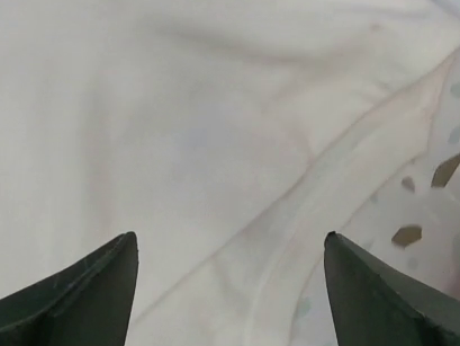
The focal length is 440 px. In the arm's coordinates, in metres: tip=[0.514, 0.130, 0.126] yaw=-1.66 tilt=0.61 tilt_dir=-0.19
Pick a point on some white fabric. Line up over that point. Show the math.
White fabric: pixel (79, 83)
Going straight down, the gripper lands at: (218, 171)
Offset right in the picture ≈ -0.073 m
Offset up in the picture ≈ 0.048 m
Picture right, in the arm's axes = (cos(yaw), sin(yaw)) = (cos(-1.66), sin(-1.66)) = (-0.089, -0.996)
Picture up, in the arm's axes = (-sin(yaw), cos(yaw)) = (0.996, -0.089)
Move = offset right × picture right + offset up × picture up = -0.073 × (-0.089, -0.996) + 0.048 × (0.996, -0.089) = (0.054, 0.068) m
Goal = tip + move = (0.514, 0.130) + (0.054, 0.068) = (0.568, 0.198) m
Length of the move = √(0.054² + 0.068²) = 0.087 m
Lined up already (within 0.02 m)? 0.087 ≥ 0.02, so no
